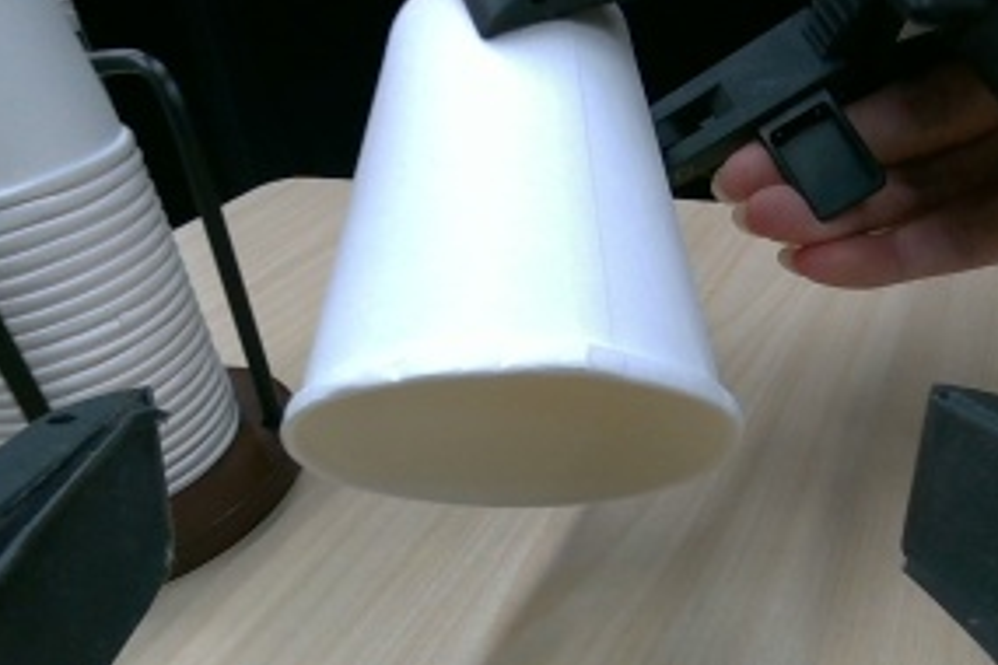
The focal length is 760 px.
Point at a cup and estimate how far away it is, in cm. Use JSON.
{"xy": [513, 267], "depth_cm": 10.6}
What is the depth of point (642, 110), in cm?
13.9
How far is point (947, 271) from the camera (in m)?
0.184
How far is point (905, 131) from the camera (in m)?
0.174
